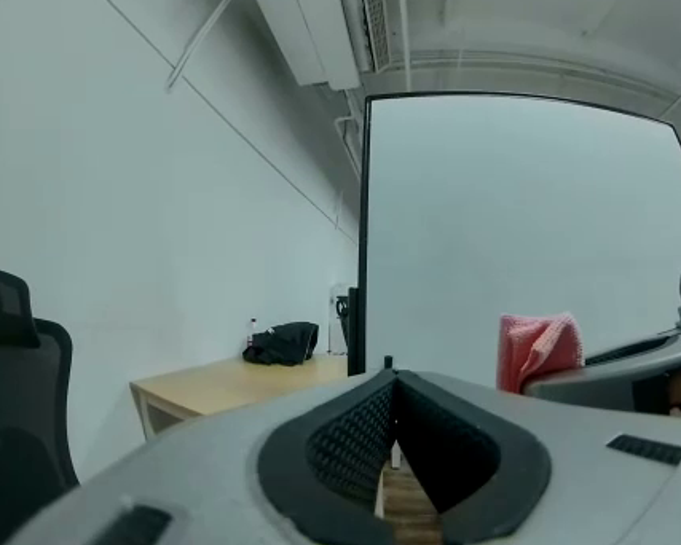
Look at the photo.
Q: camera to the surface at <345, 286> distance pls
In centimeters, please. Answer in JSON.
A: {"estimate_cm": 332.6}
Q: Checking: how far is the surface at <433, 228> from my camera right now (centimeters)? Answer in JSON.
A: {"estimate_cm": 52.4}
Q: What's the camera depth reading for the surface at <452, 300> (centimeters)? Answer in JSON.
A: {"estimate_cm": 49.5}
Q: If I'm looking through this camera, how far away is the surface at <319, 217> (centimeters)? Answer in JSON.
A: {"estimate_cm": 279.9}
